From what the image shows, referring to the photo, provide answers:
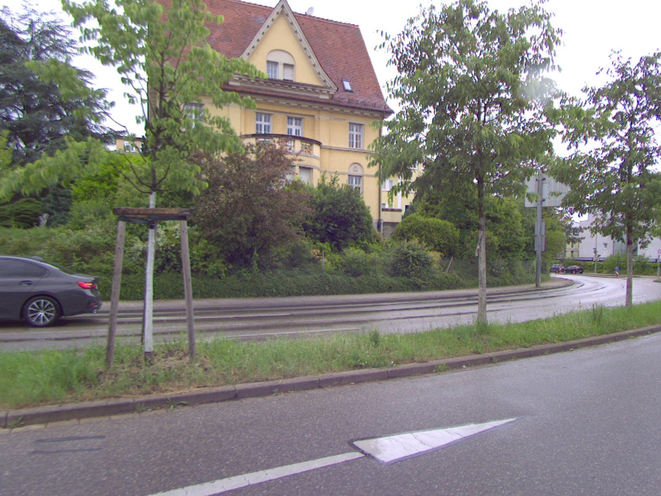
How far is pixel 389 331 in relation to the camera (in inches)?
319

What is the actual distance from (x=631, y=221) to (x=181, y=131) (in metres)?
11.6

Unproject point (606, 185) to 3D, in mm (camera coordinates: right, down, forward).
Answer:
(6837, -1487, 11291)

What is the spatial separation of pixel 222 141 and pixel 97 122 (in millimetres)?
1629

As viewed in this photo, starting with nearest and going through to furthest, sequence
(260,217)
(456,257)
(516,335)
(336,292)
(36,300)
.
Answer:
(516,335)
(36,300)
(260,217)
(336,292)
(456,257)

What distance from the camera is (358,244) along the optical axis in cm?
2361

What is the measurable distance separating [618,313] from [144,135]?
1072 cm

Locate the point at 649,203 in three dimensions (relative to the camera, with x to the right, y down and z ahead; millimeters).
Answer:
(8117, -1087, 11595)

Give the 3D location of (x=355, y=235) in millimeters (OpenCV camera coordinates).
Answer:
(1283, -606, 23618)

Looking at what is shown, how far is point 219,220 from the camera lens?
16.7 m

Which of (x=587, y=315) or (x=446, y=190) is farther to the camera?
(x=587, y=315)

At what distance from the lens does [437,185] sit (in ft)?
25.2

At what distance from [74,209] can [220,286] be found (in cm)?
672

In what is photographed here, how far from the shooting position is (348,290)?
63.1 ft

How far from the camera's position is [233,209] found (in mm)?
16290

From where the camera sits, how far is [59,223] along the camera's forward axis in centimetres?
1978

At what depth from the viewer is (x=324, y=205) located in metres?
22.1

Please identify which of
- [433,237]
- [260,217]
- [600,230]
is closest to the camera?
[600,230]

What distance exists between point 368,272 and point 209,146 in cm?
1602

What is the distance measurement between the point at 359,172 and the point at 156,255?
56.9 ft

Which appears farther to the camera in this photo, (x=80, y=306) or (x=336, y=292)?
(x=336, y=292)

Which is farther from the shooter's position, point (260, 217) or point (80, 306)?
point (260, 217)

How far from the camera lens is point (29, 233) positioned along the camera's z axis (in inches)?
655
